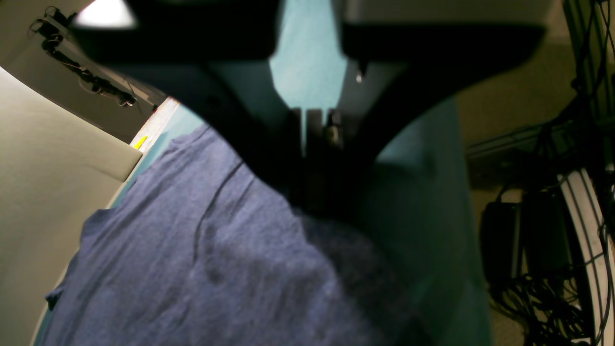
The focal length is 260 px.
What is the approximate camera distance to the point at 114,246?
269mm

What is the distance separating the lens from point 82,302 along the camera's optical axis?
0.785 feet

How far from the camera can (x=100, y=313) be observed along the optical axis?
0.689 ft

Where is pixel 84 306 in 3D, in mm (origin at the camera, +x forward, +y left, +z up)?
(235, 202, -120)

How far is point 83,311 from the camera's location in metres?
0.232

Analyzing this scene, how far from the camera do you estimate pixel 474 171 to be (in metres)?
0.666

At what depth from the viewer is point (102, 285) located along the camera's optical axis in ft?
0.766

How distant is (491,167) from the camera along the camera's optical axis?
2.122 ft

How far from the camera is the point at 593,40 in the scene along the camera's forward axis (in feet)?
1.481

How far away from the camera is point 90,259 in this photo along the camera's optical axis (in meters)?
0.293
